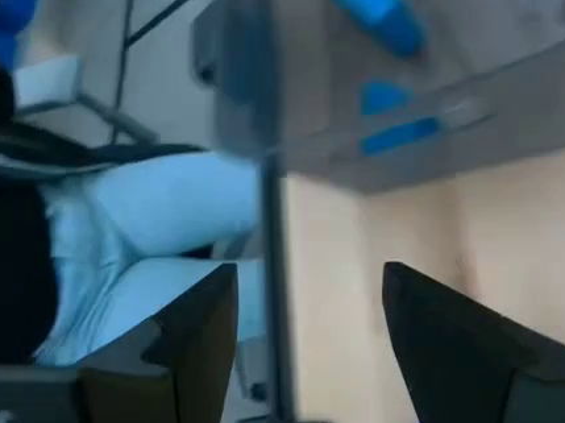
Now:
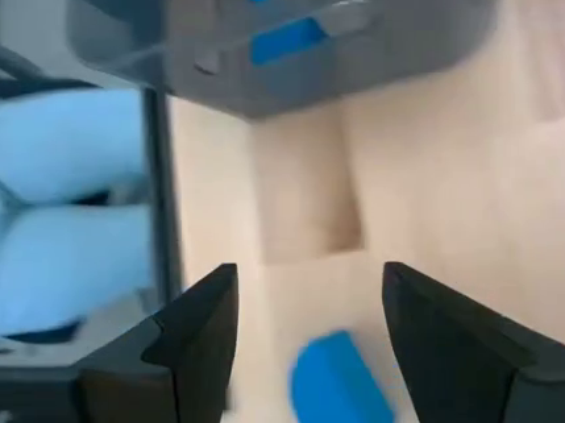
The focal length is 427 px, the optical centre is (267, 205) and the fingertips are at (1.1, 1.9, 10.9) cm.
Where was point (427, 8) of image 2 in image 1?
[540, 103]
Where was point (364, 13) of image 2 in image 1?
[476, 112]
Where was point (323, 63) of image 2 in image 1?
[437, 149]
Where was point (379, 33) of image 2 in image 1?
[493, 125]
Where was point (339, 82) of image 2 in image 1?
[451, 162]
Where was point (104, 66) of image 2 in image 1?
[243, 154]
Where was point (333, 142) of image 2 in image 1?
[445, 215]
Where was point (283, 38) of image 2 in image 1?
[396, 134]
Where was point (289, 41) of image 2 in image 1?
[402, 135]
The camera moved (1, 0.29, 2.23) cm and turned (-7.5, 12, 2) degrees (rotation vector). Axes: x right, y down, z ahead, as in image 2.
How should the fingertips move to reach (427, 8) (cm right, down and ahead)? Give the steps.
Same point in image 1: (540, 103)
Lens distortion: small
Without the rotation = (540, 103) rotated by (7.5, -12, -2) degrees = (431, 48)
Parallax in y = 48 - 8 = 40 px
Pixels from centre = 48 - 205 = -157 px
Depth = (focal length * move down - pixels from centre * move ahead) / parallax = (427 * 0.29 - (-157) * 2.23) / 40 = (123.83 - (-350.11)) / 40 = 473.94 / 40 = 11.8 cm
Right of the camera = (x - centre x) * depth / focal length = (427 - 267) * 11.8 / 427 = 4.4 cm
Down from the camera = (y - centre y) * depth / focal length = (8 - 205) * 11.8 / 427 = -5.4 cm
Offset = (right, down, depth) - fingertips = (4.4, -5.4, 11.8) - (1.1, 1.9, 10.9) = (3.3, -7.3, 0.9) cm
Would closing now pinch that exact spot? no
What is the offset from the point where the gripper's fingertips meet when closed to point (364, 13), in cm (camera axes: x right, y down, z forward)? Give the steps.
Same point in image 1: (476, 112)
Lens distortion: small
Without the rotation = (476, 112) rotated by (7.5, -12, -2) degrees = (375, 55)
Parallax in y = 55 - 13 = 42 px
Pixels from centre = 55 - 205 = -150 px
Depth = (focal length * move down - pixels from centre * move ahead) / parallax = (427 * 0.29 - (-150) * 2.23) / 42 = (123.83 - (-334.5)) / 42 = 458.33 / 42 = 10.9 cm
Right of the camera = (x - centre x) * depth / focal length = (364 - 267) * 10.9 / 427 = 2.5 cm
Down from the camera = (y - centre y) * depth / focal length = (13 - 205) * 10.9 / 427 = -4.9 cm
Offset = (right, down, depth) - fingertips = (2.5, -4.9, 10.9) - (1.1, 1.9, 10.9) = (1.4, -6.8, 0.0) cm
Would closing now pinch that exact spot? no
